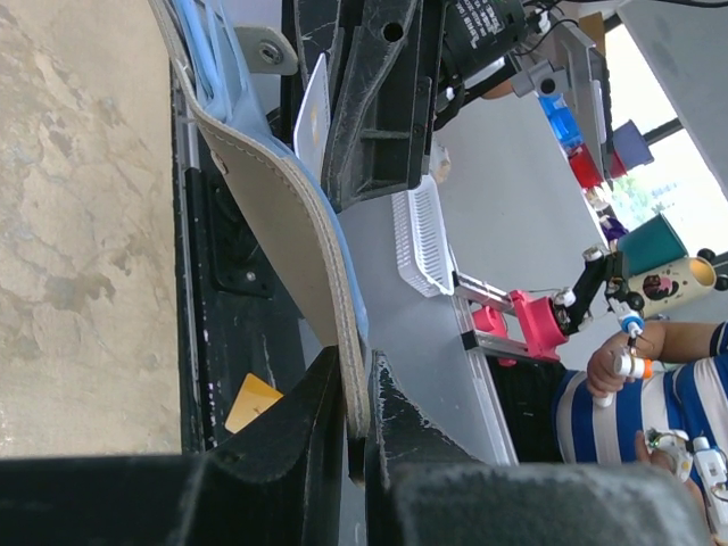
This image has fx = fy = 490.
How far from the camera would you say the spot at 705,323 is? Approximately 100.2 centimeters.
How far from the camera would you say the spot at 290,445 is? Approximately 7.6 centimeters.
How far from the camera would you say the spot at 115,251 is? Approximately 38.3 centimeters.
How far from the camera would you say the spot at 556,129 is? Approximately 264.1 centimeters.
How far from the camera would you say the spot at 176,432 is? Approximately 36.0 centimeters.
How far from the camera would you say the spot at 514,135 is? Approximately 269.8 centimeters.
